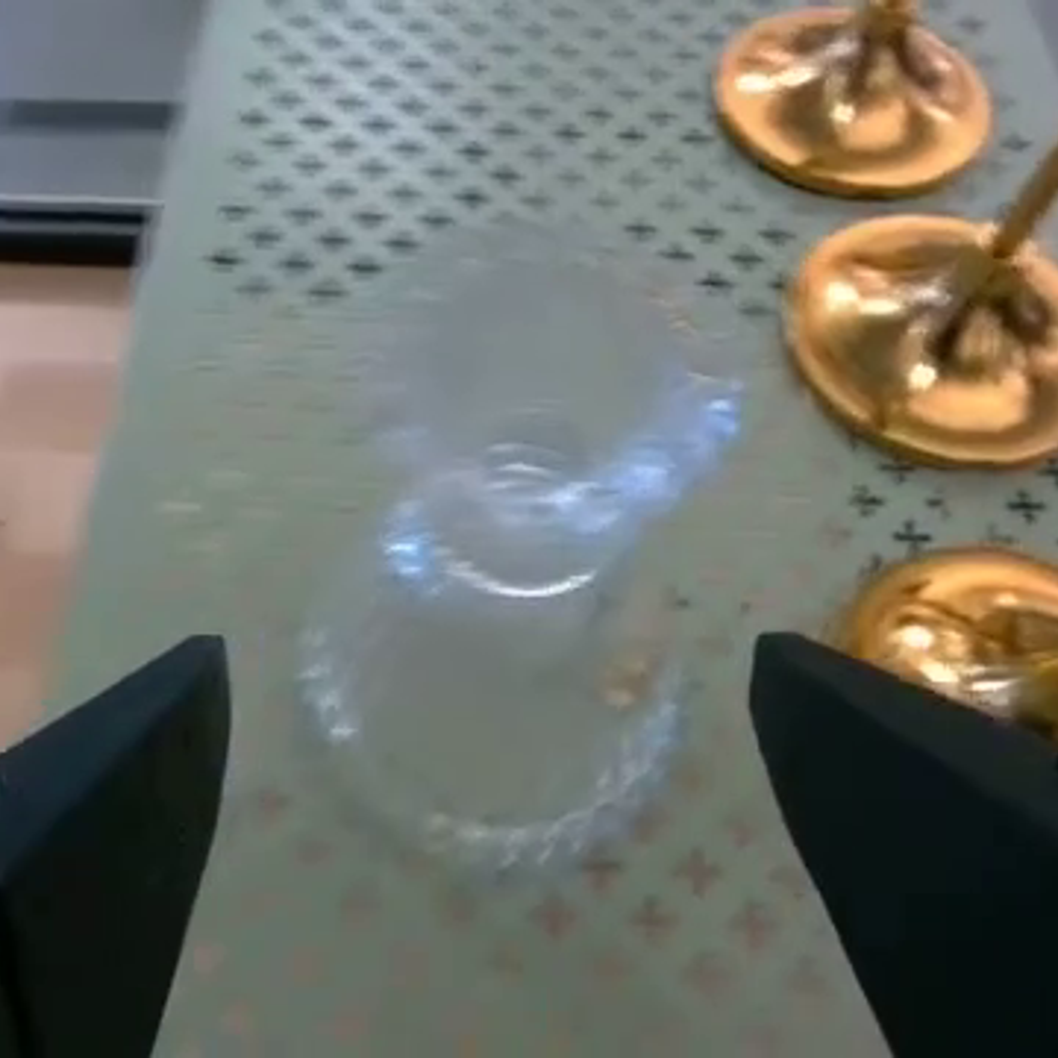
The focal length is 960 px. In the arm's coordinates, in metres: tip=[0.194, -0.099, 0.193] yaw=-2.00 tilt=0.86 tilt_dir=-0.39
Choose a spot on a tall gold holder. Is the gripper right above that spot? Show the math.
Tall gold holder: pixel (947, 339)
Spot straight below the gripper: (501, 802)
Gap right in the image ≈ 0.094 m
Gap up in the image ≈ 0.090 m
Image right, in the arm's axes = (cos(yaw), sin(yaw)) = (cos(-2.00), sin(-2.00)) = (-0.416, -0.909)
Image up, in the arm's axes = (-sin(yaw), cos(yaw)) = (0.909, -0.416)
Move = gap right × image right + gap up × image up = 0.094 × (-0.416, -0.909) + 0.090 × (0.909, -0.416) = (0.043, -0.123) m
New position = tip + move = (0.194, -0.099) + (0.043, -0.123) = (0.237, -0.222) m
Length of the move = √(0.043² + (-0.123)²) = 0.130 m
Lined up (within 0.02 m)? 0.130 ≥ 0.02, so no
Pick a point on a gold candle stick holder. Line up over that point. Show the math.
Gold candle stick holder: pixel (850, 92)
Spot straight below the gripper: (501, 802)
Gap right in the image ≈ 0.091 m
Gap up in the image ≈ 0.168 m
Image right, in the arm's axes = (cos(yaw), sin(yaw)) = (cos(-2.00), sin(-2.00)) = (-0.416, -0.909)
Image up, in the arm's axes = (-sin(yaw), cos(yaw)) = (0.909, -0.416)
Move = gap right × image right + gap up × image up = 0.091 × (-0.416, -0.909) + 0.168 × (0.909, -0.416) = (0.115, -0.153) m
New position = tip + move = (0.194, -0.099) + (0.115, -0.153) = (0.309, -0.252) m
Length of the move = √(0.115² + (-0.153)²) = 0.191 m
Lined up to begin with (within 0.02 m)? 0.191 ≥ 0.02, so no
